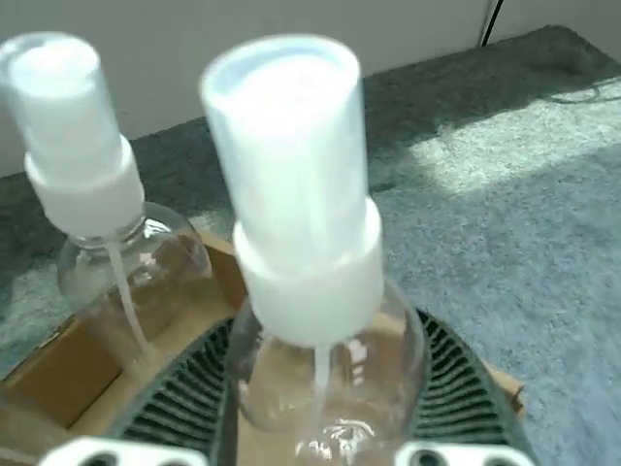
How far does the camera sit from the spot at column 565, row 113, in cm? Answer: 30.7 centimetres.
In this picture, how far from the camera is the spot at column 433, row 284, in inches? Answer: 8.7 inches.
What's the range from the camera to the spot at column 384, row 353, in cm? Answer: 8.7 centimetres.
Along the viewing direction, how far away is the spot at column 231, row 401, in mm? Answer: 91 millimetres.
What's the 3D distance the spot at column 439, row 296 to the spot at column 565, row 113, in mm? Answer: 186 millimetres.
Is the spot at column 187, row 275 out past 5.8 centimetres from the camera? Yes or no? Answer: Yes.
